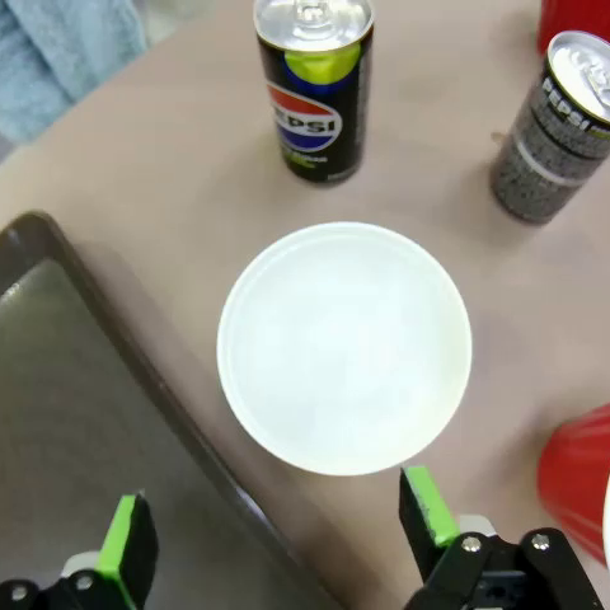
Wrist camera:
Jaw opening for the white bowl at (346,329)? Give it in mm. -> 111 millimetres.
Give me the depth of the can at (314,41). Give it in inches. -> 6.3 inches.
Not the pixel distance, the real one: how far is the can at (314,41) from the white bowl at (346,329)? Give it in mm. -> 126 millimetres.
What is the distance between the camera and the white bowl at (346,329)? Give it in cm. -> 20.9 centimetres.
